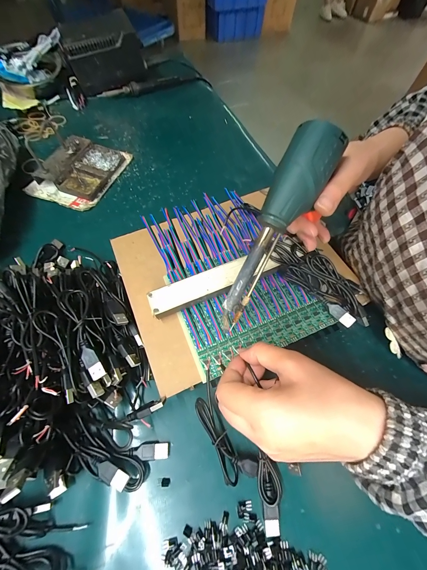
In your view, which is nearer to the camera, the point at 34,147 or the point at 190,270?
the point at 190,270

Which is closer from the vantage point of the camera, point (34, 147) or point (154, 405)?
point (154, 405)

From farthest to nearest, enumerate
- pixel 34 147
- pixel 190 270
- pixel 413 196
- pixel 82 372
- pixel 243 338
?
pixel 34 147 → pixel 190 270 → pixel 243 338 → pixel 82 372 → pixel 413 196

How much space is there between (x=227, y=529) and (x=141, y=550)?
7.5 centimetres

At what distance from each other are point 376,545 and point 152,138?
0.631 m

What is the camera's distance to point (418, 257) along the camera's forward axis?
18.3 cm

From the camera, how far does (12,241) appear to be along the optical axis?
0.348 metres

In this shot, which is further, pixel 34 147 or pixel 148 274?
pixel 34 147

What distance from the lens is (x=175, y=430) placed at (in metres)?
0.241

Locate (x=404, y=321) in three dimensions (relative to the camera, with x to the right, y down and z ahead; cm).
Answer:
(17.3, 3.4, 21.2)

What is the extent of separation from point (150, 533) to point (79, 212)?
401 millimetres

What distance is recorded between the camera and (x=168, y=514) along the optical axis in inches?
8.28

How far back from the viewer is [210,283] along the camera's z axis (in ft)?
0.835

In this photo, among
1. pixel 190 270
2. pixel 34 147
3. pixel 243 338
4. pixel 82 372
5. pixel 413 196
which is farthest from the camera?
pixel 34 147

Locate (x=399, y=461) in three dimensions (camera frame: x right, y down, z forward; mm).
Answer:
(119, 113, 149)

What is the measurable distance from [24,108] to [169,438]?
0.625 m

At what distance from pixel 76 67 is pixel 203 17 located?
90.79 inches

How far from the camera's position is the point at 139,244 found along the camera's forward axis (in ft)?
0.994

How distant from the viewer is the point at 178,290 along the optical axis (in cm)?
25.0

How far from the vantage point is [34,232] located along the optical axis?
0.353 metres

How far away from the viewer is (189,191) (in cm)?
39.6

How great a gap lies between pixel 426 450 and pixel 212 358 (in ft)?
0.551

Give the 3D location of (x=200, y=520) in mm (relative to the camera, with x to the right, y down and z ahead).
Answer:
(-12, 211, 209)
